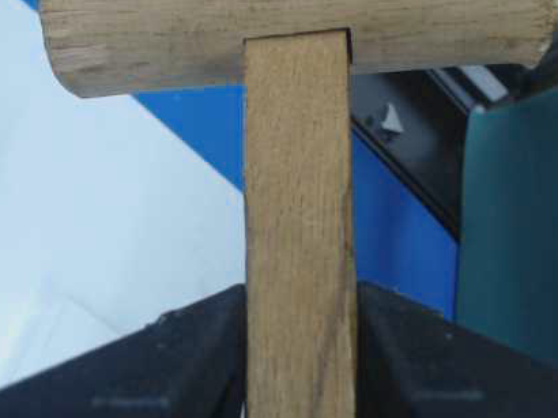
Comparing how far pixel (328, 287) and pixel (434, 300) are from the camera, the nearer is pixel (328, 287).
Along the camera's viewing axis, pixel (110, 155) is 440 millimetres out.
Looking through the camera, pixel (109, 264) is about 404 millimetres away.
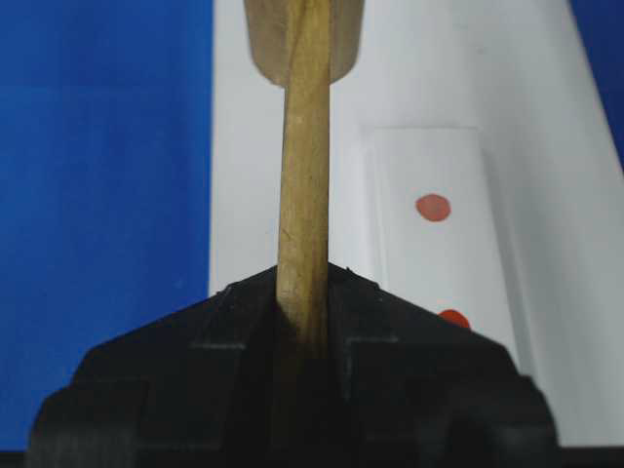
Comparing how far pixel (36, 347) and pixel (599, 138) are from the camera, the nearer is pixel (36, 347).
Along the camera's viewing axis, pixel (136, 178) is 339 millimetres out.
Looking through the camera, pixel (388, 103) is about 356 millimetres away.
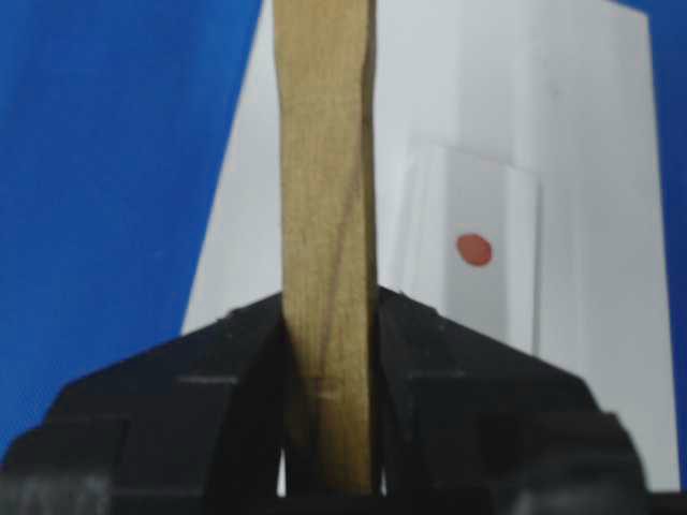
Comparing how far pixel (480, 269) and pixel (560, 141) are from the camera, the nearer is pixel (480, 269).
Along the camera's viewing axis, pixel (403, 62) is 345 millimetres out.
Looking through the camera, pixel (599, 376) is about 305 millimetres away.
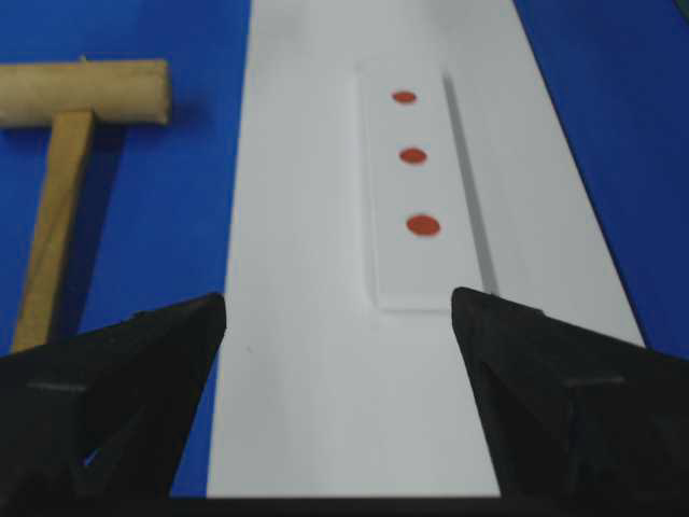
Comparing how far pixel (239, 404) and pixel (538, 143) are from the camera, the nearer is pixel (239, 404).
Along the camera's viewing axis, pixel (601, 267) is 385 millimetres out.
Looking through the camera, pixel (642, 259) is about 394 millimetres away.
